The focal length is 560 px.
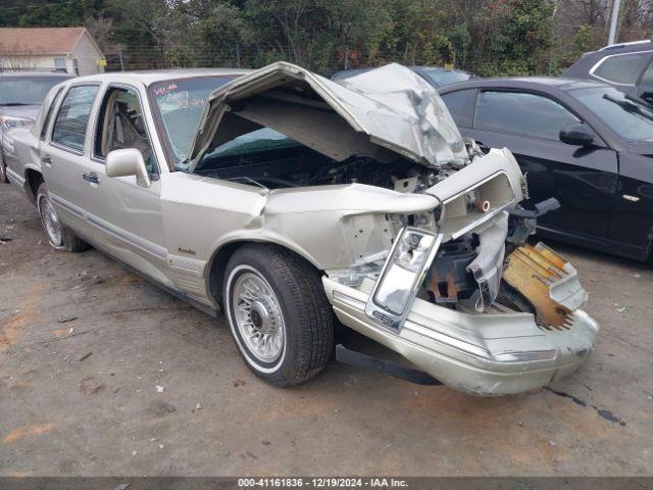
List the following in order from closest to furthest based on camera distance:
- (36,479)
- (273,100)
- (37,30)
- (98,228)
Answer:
(36,479) < (273,100) < (98,228) < (37,30)

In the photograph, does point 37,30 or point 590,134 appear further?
point 37,30

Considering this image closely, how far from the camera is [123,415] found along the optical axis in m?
3.07

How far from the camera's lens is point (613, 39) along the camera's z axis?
48.6 ft

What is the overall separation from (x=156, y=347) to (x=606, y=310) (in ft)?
10.5

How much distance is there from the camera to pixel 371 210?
2582mm

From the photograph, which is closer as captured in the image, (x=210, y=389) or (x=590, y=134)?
(x=210, y=389)

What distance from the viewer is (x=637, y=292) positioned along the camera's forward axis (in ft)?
14.1

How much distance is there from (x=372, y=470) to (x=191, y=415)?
42.0 inches

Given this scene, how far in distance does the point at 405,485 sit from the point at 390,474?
0.29 ft

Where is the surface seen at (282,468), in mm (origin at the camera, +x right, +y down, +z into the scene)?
(-209, 1051, 2627)

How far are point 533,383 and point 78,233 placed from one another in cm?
409

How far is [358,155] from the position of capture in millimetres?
3354

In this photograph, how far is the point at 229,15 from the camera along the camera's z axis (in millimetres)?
15477

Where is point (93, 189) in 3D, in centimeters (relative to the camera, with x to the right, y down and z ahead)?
(-176, -42, 421)

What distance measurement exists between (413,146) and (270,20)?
44.4 ft

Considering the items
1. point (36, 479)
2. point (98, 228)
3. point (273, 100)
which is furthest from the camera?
point (98, 228)

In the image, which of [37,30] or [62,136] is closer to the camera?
[62,136]

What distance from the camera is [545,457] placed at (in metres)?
2.63

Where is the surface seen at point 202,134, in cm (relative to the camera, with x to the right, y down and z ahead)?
(-73, -65, 329)

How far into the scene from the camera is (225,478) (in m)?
2.58

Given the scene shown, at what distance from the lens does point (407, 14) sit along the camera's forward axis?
56.3ft

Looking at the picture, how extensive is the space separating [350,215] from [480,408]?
1304 millimetres
